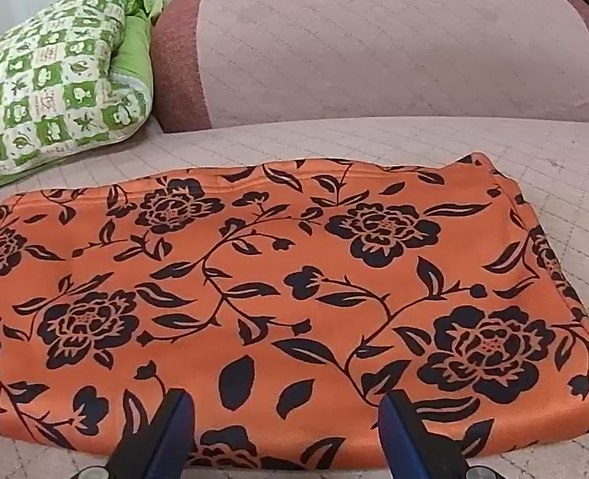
### Next: depth of pixel (396, 171) minus depth of pixel (199, 402). Reply in plain English.
The extra depth of pixel (396, 171) over pixel (199, 402) is 0.169 metres.

### Is it more than 1 metre from the camera to pixel (115, 174)?
no

### Depth reading at pixel (195, 83)? Reply in plain English.
The distance between the camera and pixel (195, 83) comes out to 0.564 metres.

### From where the camera sits, does pixel (535, 350) lie nearer than pixel (116, 224)?
yes

### need distance pixel (195, 83) to pixel (115, 174)
Reply in plain English.
A string stretched from pixel (195, 83) to pixel (115, 174) would measure 0.189 metres.

### How far away from the viewer does pixel (451, 341) sit? Reply in plain English.
Pixel (451, 341) sits 0.207 metres from the camera.

### How long would a straight line from pixel (396, 171) to pixel (199, 402) be? Reply in plain English.
The segment joining pixel (396, 171) and pixel (199, 402) has a length of 0.254 metres.

